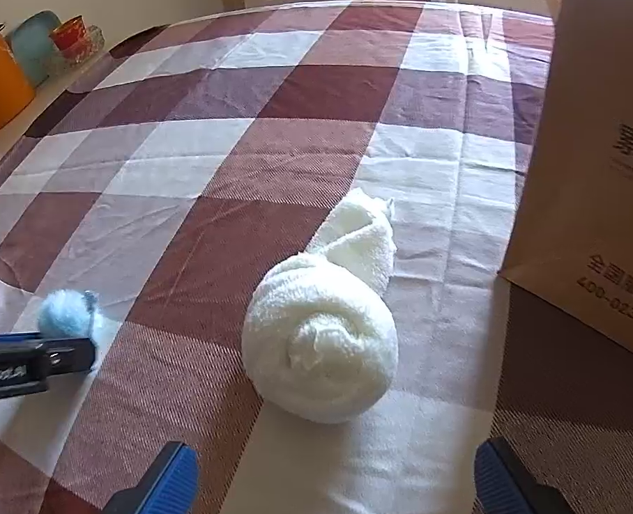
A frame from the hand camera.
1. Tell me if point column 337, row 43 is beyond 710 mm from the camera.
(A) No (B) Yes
A
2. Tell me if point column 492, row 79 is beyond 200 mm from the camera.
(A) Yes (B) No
A
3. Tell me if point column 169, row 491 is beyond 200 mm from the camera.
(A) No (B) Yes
A
